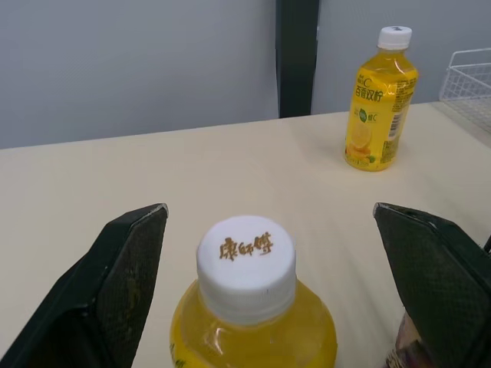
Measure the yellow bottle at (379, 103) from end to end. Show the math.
True size ≈ 15.5 cm
Edges: (361, 169), (401, 27)
Size in pixels = √((401 − 361)² + (169 − 27)²) = 148 px
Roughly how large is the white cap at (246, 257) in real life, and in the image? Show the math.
True size ≈ 3.1 cm
Edges: (246, 216), (246, 324)
Size in pixels = 324 − 216 = 108 px
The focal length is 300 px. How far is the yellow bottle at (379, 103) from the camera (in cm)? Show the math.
Distance = focal length × true size / size in pixels = 300 × 15.5 / 148 = 31.4 cm
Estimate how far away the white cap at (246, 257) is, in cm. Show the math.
Distance = focal length × true size / size in pixels = 300 × 3.1 / 108 = 8.6 cm
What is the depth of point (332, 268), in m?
0.253
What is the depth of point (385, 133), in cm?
32.9
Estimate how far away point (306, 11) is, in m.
0.531
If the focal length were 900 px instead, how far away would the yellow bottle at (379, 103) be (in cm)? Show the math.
Distance = focal length × true size / size in pixels = 900 × 15.5 / 148 = 94.3 cm
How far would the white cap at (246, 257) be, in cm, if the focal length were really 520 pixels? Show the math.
Distance = focal length × true size / size in pixels = 520 × 3.1 / 108 = 14.9 cm
